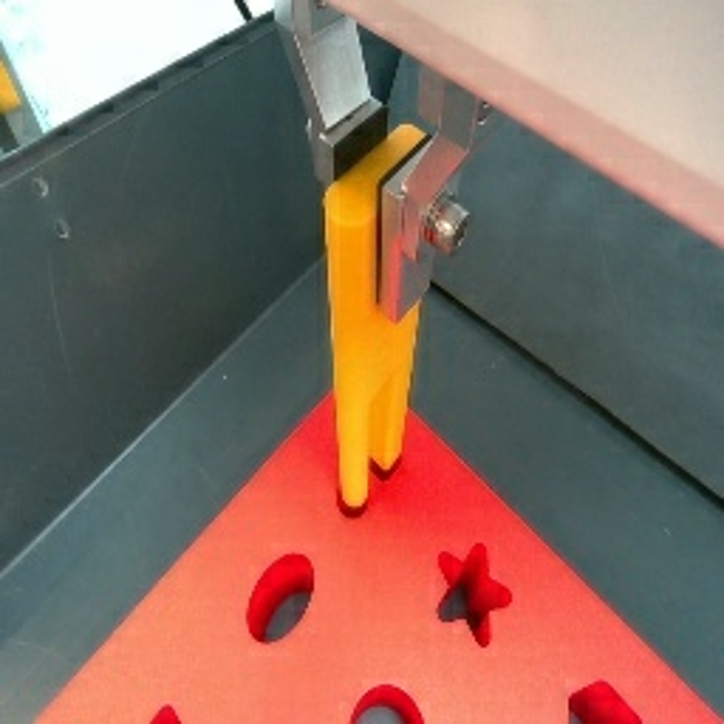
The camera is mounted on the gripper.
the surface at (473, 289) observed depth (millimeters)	365
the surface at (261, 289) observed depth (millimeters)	363
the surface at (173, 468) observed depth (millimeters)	303
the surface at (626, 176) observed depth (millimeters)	66
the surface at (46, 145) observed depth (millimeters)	234
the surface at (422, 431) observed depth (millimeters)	262
